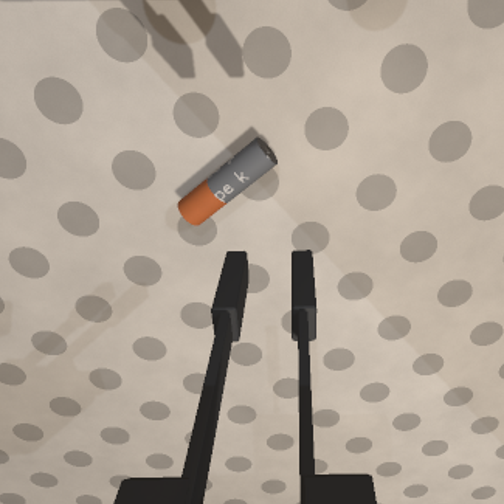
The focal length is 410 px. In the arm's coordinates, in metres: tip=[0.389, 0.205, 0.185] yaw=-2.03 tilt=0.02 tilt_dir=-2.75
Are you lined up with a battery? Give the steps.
Battery: at (227, 182)
Going straight down, the gripper lands at: (276, 149)
Error right in the image ≈ -0.031 m
Error up in the image ≈ -0.013 m
Image right, in the arm's axes = (cos(yaw), sin(yaw)) = (cos(-2.03), sin(-2.03)) = (-0.443, -0.896)
Image up, in the arm's axes = (-sin(yaw), cos(yaw)) = (0.896, -0.443)
Move = error right × image right + error up × image up = -0.031 × (-0.443, -0.896) + (-0.013) × (0.896, -0.443) = (0.002, 0.034) m
New position = tip + move = (0.389, 0.205) + (0.002, 0.034) = (0.391, 0.239) m
Length of the move = √(0.002² + 0.034²) = 0.034 m
Lined up (within 0.02 m)? 0.034 ≥ 0.02, so no
